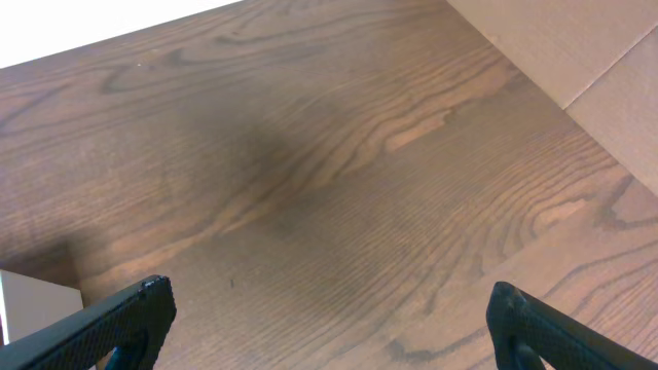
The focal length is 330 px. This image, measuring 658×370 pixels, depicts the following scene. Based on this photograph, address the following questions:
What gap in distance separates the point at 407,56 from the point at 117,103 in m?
0.413

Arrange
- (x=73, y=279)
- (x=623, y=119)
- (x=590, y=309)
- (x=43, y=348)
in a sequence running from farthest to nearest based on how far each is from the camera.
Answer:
1. (x=623, y=119)
2. (x=590, y=309)
3. (x=73, y=279)
4. (x=43, y=348)

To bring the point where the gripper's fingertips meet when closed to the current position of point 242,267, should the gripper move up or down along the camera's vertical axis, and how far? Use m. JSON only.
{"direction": "down", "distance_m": 0.053}

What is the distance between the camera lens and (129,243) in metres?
0.349

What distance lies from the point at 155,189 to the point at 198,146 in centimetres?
7.2

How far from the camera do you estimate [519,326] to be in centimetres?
8.0

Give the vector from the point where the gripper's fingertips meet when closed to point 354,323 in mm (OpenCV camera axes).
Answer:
(28, 104, 236)

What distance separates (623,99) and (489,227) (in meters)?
0.247

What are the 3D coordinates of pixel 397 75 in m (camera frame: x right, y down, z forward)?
(0.105, -0.159, 0.490)

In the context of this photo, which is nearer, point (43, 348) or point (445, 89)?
point (43, 348)

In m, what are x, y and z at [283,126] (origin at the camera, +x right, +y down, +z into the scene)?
(-0.055, -0.073, 0.432)

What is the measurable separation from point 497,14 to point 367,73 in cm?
23.3

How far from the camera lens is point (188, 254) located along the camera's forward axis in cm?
34.9

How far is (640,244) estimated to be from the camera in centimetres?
39.7

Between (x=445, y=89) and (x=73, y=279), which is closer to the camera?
(x=73, y=279)

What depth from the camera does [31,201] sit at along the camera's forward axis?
0.360 metres

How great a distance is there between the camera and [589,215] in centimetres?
40.9

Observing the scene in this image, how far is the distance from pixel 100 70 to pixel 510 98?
58.0cm

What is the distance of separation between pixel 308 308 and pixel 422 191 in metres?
0.190

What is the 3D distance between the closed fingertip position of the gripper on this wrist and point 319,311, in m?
0.257

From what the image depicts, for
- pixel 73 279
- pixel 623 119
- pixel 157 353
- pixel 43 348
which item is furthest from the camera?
pixel 623 119

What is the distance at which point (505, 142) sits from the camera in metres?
0.449

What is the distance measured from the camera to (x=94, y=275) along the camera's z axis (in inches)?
13.06

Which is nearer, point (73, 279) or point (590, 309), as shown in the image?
point (73, 279)

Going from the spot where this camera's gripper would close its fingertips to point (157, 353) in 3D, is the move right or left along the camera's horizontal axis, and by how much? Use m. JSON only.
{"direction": "left", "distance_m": 0.046}

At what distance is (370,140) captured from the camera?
1.422ft

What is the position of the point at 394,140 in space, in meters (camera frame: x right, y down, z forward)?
(0.089, -0.057, 0.436)
